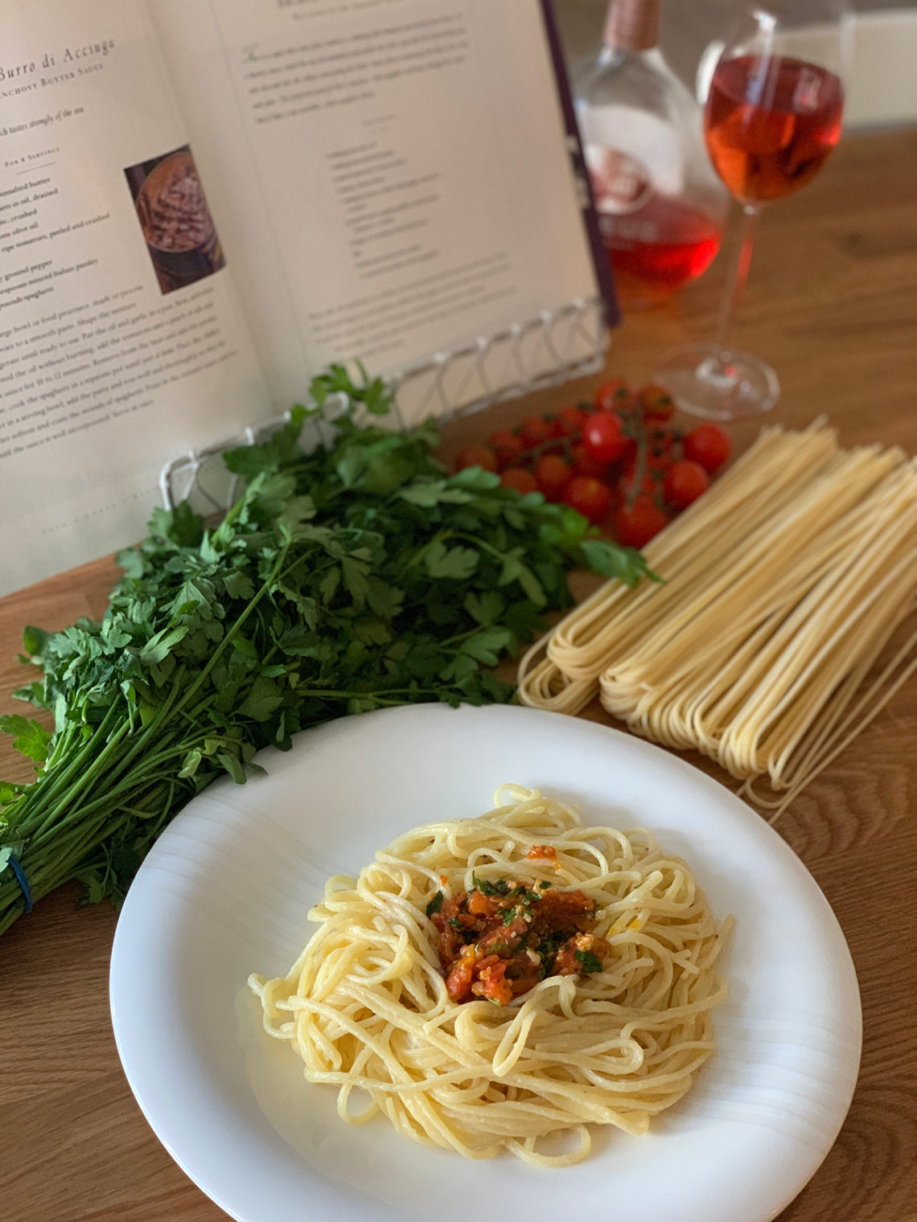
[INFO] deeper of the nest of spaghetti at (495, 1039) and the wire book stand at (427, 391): the wire book stand
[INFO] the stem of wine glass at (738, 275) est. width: 0.008 metres
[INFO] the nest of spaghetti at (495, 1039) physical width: 0.173 metres
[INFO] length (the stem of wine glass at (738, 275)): 0.080 metres
